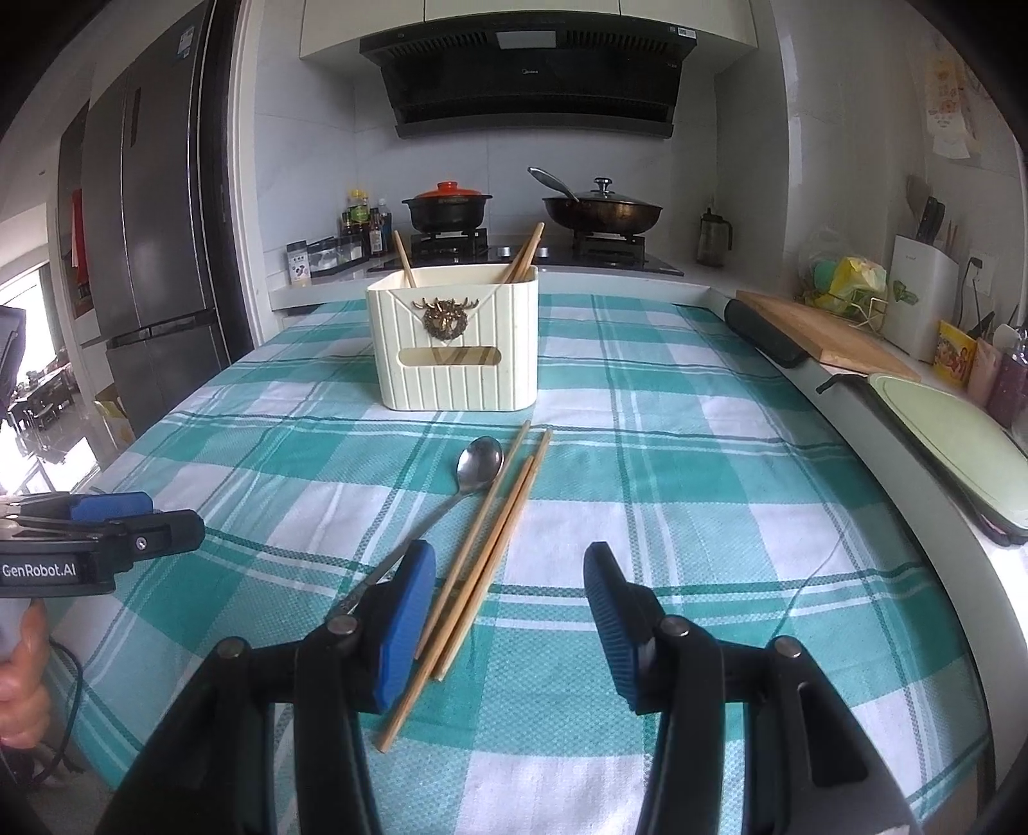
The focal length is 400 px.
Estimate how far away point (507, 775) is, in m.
0.125
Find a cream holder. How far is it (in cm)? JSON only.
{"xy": [453, 347], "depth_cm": 35.2}
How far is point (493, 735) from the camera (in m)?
0.142
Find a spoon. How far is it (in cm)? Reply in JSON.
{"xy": [479, 464], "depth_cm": 29.0}
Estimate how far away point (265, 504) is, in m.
0.272
